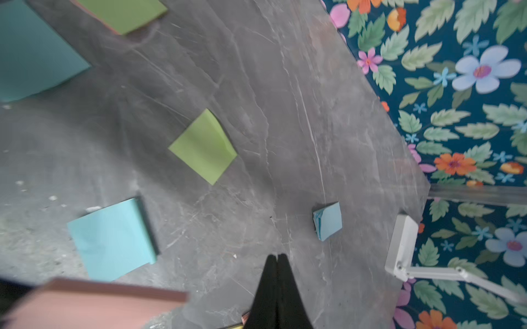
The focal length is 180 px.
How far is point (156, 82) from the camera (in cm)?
24.3
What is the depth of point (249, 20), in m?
0.318
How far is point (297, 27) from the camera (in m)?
0.372
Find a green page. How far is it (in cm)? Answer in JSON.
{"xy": [204, 147], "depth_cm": 26.7}
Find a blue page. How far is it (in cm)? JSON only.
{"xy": [110, 237], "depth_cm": 20.9}
